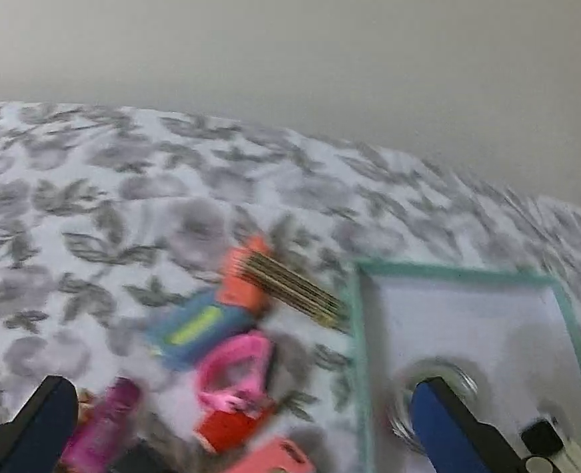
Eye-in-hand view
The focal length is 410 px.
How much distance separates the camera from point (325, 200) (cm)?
~40.6 centimetres.

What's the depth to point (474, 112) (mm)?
~454 millimetres.

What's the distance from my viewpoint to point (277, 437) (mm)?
~228 millimetres.

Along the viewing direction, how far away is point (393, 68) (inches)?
~17.1 inches.

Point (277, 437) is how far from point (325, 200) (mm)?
~241 millimetres.

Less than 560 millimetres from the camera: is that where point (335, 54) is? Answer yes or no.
Yes.

